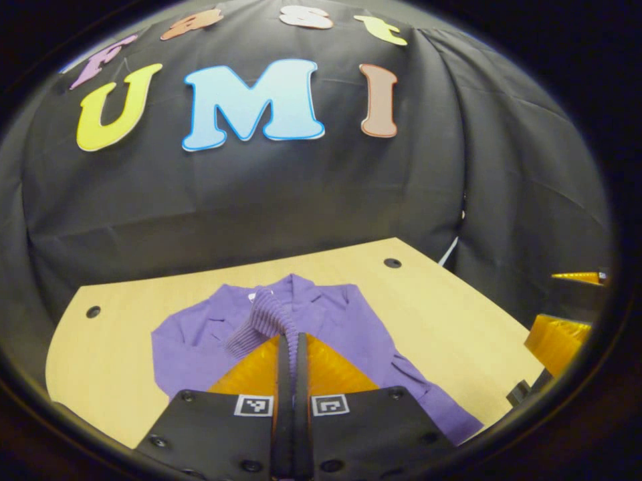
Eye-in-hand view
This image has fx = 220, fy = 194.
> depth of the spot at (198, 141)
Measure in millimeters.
Estimated at 459 millimeters.
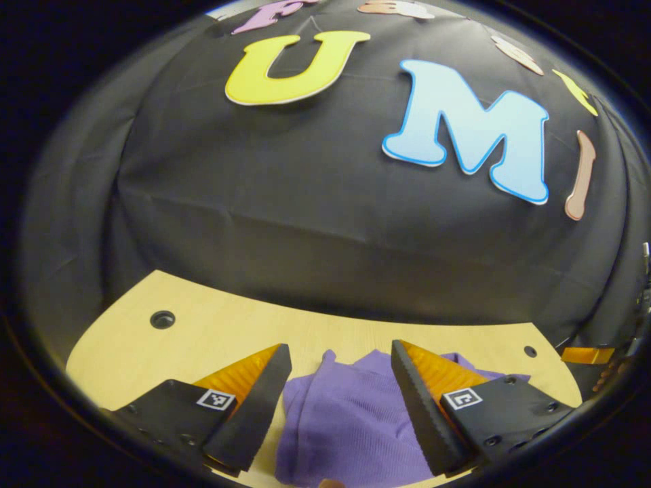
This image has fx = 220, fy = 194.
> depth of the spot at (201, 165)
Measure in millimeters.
Estimated at 467 millimeters.
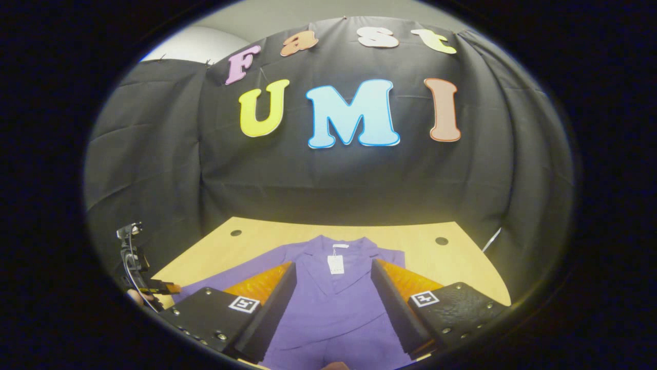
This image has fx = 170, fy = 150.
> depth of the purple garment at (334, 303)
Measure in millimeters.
Estimated at 284 millimeters.
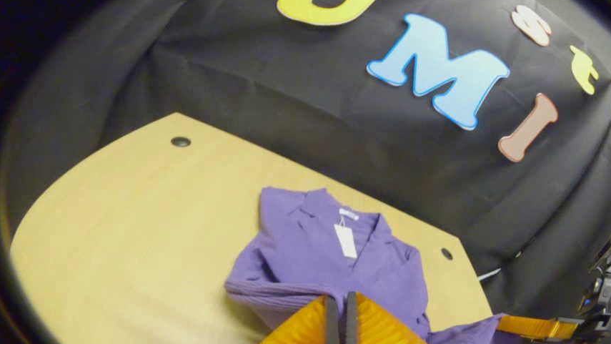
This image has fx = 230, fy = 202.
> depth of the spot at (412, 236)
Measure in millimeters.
Estimated at 637 millimeters.
